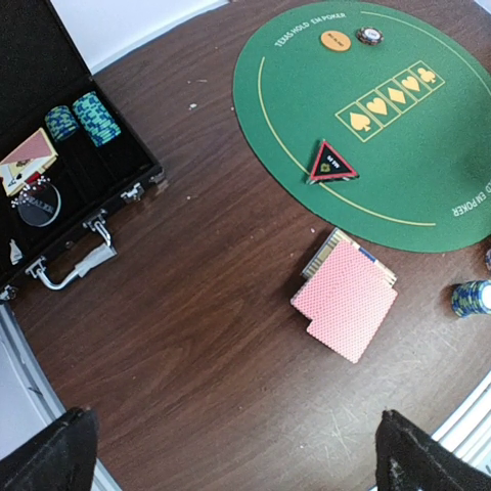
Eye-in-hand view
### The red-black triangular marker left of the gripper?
No.

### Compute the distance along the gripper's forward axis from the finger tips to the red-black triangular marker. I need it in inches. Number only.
13.6

